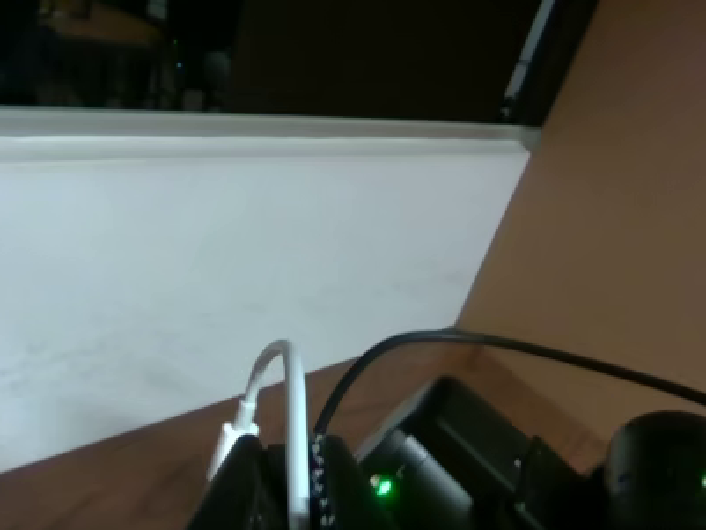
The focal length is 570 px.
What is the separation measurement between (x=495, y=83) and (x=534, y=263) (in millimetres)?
298

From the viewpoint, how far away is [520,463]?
24.3 cm

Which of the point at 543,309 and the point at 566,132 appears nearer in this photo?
the point at 566,132

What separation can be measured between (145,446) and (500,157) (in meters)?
0.654

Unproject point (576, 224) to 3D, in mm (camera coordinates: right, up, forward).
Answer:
(342, 63, 927)

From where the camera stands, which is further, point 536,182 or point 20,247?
point 536,182

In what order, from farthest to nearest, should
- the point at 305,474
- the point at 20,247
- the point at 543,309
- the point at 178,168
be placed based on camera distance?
the point at 543,309 → the point at 178,168 → the point at 20,247 → the point at 305,474

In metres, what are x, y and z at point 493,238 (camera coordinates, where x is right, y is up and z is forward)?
(0.241, 0.046, 1.031)

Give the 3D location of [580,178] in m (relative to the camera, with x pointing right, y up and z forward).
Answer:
(0.342, 0.132, 0.911)

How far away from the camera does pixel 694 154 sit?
805 millimetres

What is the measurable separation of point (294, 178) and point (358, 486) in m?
0.571

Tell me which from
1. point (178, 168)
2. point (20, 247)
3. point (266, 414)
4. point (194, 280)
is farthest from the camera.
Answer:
point (266, 414)

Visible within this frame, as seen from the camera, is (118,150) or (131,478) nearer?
(118,150)

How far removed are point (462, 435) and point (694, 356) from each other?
0.747m

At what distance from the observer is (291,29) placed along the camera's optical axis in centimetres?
65.3

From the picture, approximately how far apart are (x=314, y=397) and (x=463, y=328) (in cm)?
39.0

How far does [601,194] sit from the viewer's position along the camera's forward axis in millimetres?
895

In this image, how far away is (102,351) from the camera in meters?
0.569

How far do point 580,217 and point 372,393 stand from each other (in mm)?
419

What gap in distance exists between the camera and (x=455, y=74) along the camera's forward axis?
86.4cm

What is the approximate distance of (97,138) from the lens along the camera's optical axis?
454mm

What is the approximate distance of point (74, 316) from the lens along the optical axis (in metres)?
0.523

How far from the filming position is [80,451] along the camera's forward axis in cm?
61.9
